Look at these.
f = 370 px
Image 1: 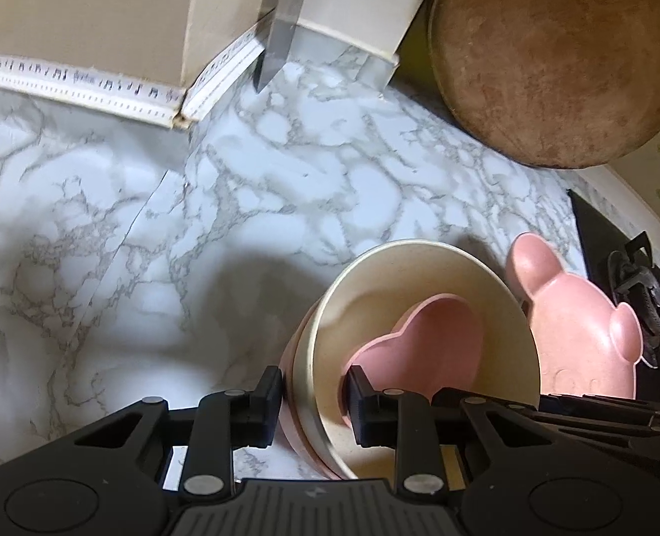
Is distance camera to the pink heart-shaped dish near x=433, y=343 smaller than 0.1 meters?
no
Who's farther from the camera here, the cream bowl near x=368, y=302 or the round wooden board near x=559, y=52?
round wooden board
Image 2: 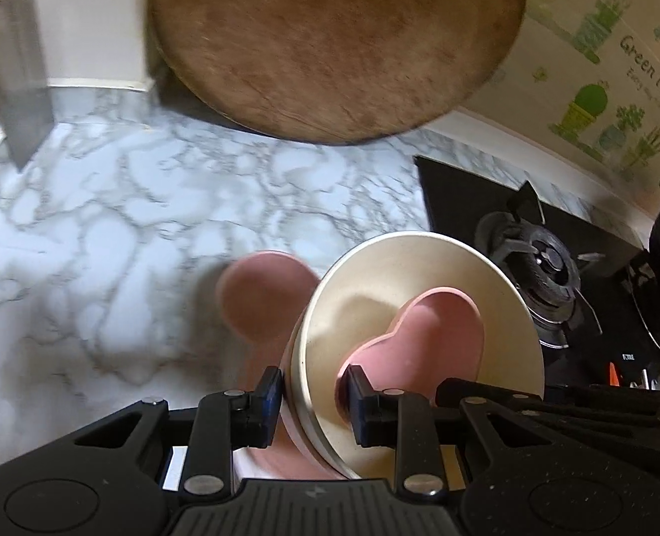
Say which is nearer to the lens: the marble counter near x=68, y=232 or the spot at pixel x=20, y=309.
spot at pixel x=20, y=309
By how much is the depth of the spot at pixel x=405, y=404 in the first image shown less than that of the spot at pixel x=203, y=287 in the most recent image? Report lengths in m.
0.209
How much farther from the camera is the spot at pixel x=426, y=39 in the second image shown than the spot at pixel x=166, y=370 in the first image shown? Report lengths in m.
0.125
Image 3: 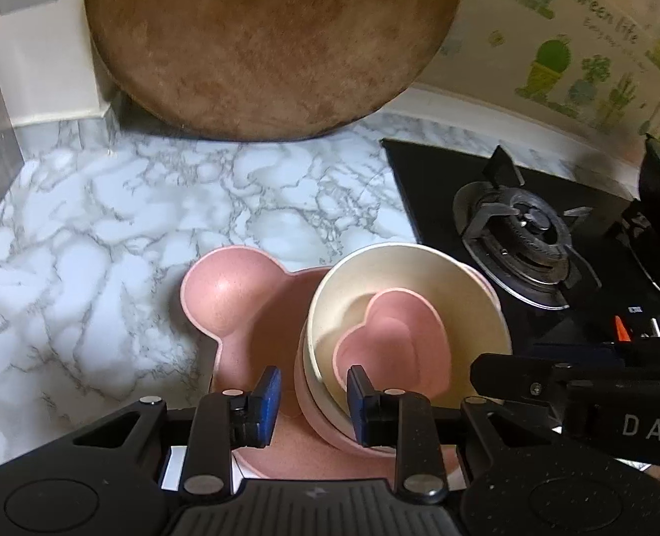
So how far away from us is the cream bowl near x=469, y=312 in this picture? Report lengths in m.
0.210
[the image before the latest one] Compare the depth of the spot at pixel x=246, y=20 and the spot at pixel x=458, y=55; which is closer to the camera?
spot at pixel x=246, y=20
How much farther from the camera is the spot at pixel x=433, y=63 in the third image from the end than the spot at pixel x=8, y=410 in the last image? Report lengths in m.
0.198
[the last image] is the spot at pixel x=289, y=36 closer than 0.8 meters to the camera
yes
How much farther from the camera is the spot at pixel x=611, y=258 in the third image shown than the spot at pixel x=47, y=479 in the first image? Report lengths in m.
0.450
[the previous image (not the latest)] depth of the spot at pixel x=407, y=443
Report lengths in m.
0.074
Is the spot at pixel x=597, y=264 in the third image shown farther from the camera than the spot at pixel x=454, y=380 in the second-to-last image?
yes
